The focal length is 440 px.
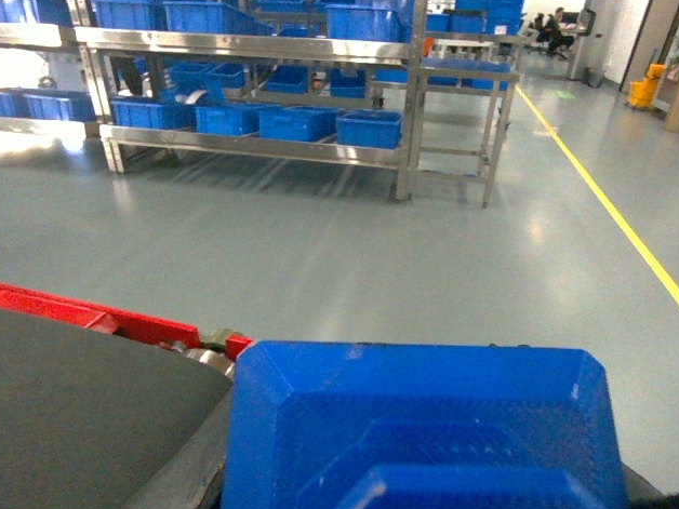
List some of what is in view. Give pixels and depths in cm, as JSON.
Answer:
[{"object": "black conveyor belt", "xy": [78, 404], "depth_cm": 35.5}]

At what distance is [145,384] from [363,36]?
228.0cm

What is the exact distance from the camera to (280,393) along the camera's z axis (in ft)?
0.22

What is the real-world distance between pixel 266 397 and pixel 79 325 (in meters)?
0.45

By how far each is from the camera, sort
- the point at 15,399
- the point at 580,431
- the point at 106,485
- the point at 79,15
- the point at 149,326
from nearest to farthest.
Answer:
the point at 580,431
the point at 106,485
the point at 15,399
the point at 149,326
the point at 79,15

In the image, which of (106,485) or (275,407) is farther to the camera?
(106,485)

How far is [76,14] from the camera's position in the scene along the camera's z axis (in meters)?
2.57

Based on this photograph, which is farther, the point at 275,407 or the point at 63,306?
the point at 63,306

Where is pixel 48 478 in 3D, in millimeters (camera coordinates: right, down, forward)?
(-202, 156, 302)

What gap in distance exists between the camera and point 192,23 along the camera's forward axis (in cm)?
241.9

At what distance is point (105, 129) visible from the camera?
9.210ft

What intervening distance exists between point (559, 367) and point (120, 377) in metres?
0.40

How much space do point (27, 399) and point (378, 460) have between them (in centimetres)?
39.9

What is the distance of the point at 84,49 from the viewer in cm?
262.9

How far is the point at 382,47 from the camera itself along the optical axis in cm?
225.9

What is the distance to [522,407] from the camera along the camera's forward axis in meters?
0.07

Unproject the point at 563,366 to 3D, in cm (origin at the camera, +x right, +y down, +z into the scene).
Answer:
(3.7, 1.9, 7.0)

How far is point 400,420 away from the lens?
2.69 inches
